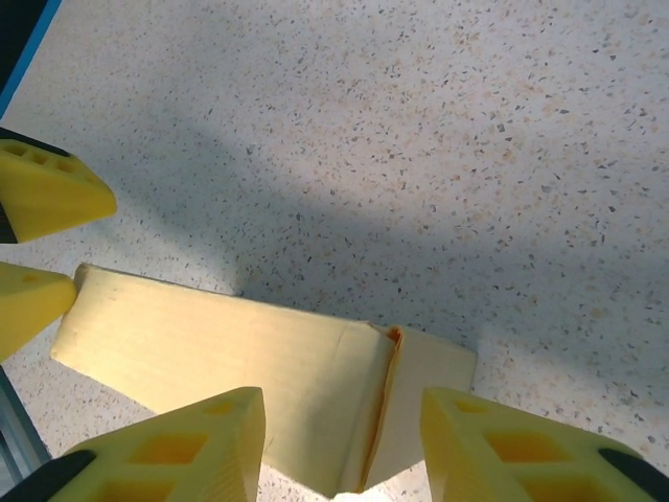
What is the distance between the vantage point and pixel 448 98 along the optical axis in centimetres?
22.4

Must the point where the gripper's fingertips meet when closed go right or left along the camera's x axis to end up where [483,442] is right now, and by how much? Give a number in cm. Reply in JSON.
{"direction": "right", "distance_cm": 2.3}

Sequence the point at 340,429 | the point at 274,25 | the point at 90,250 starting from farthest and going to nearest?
the point at 90,250 > the point at 274,25 > the point at 340,429

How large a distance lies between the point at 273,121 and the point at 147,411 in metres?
0.22

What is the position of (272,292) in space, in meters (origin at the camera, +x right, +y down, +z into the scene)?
(-0.039, 0.023, 0.250)

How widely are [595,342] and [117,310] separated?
0.19 meters

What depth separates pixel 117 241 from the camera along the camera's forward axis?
342mm

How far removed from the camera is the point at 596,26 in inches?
7.66

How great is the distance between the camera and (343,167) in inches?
9.71

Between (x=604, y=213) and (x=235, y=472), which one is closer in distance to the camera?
(x=235, y=472)

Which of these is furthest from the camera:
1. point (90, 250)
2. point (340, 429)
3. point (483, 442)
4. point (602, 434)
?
point (90, 250)

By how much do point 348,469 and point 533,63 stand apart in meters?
0.21

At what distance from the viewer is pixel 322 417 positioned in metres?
0.10

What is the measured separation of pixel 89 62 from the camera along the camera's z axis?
450mm

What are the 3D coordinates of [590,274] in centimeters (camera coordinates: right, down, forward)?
(10.7, 0.8, 17.2)

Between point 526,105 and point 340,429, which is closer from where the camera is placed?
point 340,429

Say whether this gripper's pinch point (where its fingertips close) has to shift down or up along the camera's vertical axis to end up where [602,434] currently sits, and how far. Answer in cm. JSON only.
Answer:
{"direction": "down", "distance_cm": 3.5}

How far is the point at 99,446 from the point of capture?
66mm

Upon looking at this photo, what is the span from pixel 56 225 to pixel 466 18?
259 millimetres

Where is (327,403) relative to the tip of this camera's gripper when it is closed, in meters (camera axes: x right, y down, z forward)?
(-0.003, 0.003, 0.010)

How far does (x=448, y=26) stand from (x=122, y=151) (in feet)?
0.97

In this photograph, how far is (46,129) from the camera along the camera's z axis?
46.2 centimetres

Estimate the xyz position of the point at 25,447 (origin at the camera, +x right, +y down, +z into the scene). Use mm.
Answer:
(-257, 159, 335)

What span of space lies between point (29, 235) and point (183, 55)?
0.22 m

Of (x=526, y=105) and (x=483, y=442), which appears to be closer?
(x=483, y=442)

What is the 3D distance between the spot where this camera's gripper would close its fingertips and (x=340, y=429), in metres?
0.01

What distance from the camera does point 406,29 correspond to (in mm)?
249
